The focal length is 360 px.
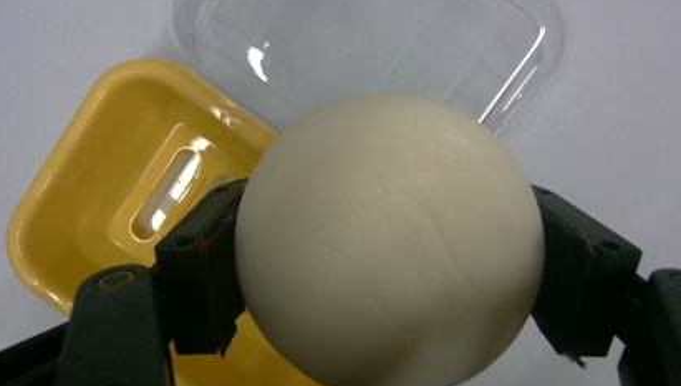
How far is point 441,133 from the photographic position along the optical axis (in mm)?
70

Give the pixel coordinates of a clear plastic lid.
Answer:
[391, 50]

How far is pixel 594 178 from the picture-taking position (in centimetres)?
14.8

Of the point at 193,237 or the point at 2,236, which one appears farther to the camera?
the point at 2,236

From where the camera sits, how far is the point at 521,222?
7.2cm

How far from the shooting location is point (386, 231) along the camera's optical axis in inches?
2.60

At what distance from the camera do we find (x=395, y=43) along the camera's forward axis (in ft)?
0.479

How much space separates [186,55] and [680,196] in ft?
0.704

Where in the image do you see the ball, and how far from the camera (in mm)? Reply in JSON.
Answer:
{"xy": [388, 242], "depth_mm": 66}

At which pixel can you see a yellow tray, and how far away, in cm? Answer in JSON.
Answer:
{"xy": [100, 211], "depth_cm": 14.2}

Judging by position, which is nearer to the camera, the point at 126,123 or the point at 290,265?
the point at 290,265

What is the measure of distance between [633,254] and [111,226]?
168 mm

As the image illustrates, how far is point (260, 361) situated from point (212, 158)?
0.298 feet

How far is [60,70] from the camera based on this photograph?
0.508ft

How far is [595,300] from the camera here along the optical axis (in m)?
0.065

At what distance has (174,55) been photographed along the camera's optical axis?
0.151m

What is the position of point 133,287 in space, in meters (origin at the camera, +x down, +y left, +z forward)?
(0.017, 0.037, 0.064)

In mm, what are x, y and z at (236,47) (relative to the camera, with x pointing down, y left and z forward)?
(-61, 43, 149)

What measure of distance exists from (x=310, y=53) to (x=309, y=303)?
0.112 metres
